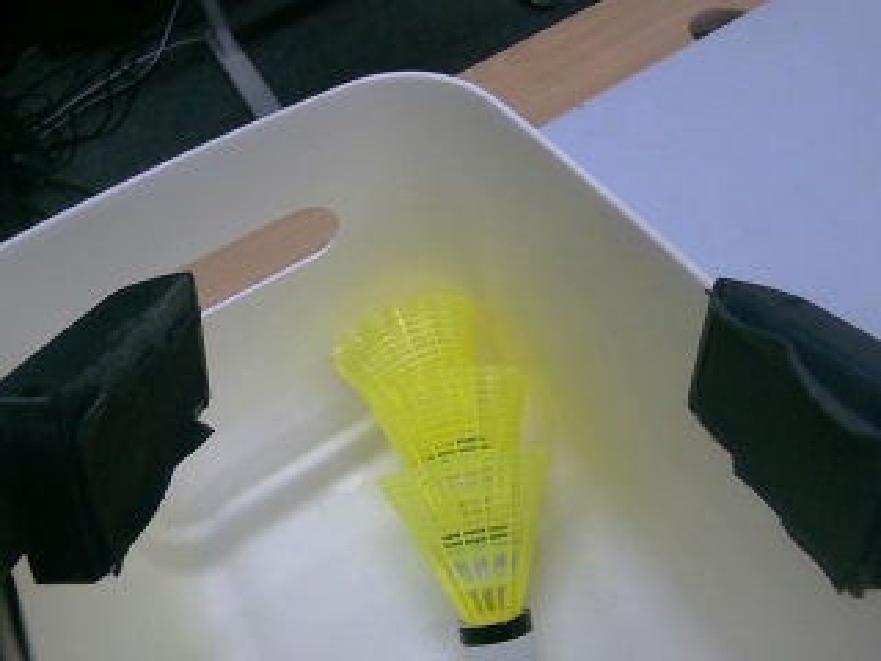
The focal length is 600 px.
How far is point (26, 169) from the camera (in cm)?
134.2
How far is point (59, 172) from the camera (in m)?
1.476
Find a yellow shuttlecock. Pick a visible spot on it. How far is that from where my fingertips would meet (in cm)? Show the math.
Where the fingertips would meet: pixel (461, 341), depth ≈ 11.2 cm
Yellow shuttlecock: pixel (450, 414), depth ≈ 23.0 cm
Forward = object depth − fingertip depth = 23.0 − 11.2 = 11.8 cm
Right of the fingertips ≈ 0.6 cm
Down from the fingertips ≈ 3.0 cm
Distance = √(forward² + right² + down²) = √(11.8² + 0.6² + 3.0²) = 12.2 cm
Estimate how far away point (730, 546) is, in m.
0.183
